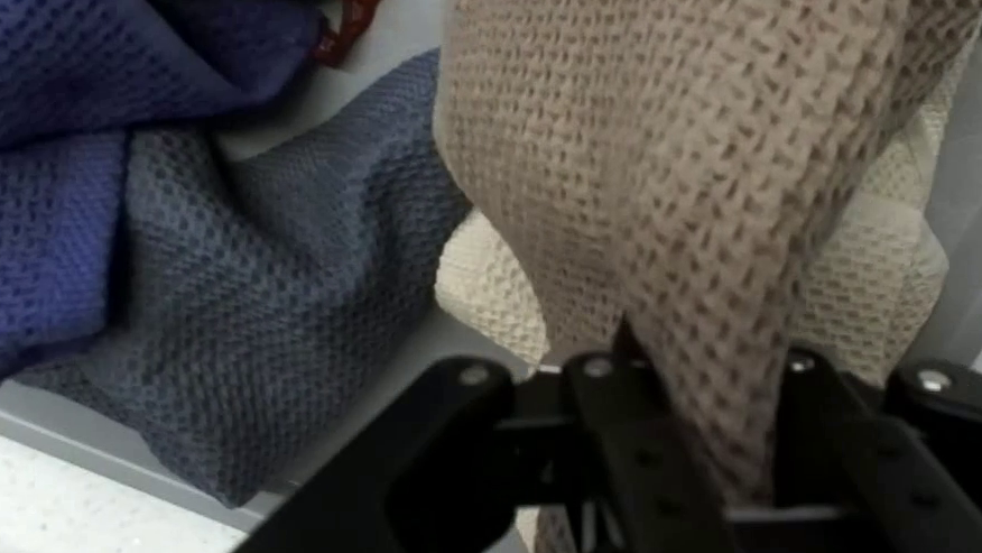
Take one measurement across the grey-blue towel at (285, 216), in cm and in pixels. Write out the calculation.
Physical size ≈ 14.4 cm
Opposite edges: (146, 443), (363, 91)
Size in the image = √((363 − 146)² + (443 − 91)²) = 414 px
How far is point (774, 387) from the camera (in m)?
0.121
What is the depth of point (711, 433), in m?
0.123
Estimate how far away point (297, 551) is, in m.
0.088
